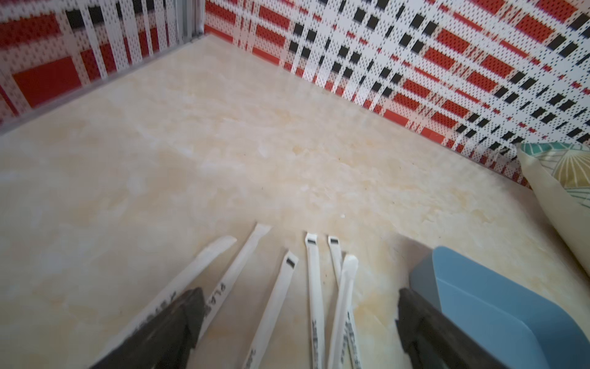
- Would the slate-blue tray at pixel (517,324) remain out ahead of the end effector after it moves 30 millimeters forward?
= yes
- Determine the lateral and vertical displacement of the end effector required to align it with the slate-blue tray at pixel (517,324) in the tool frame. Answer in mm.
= right by 255 and down by 158
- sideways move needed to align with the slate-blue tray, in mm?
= right by 255
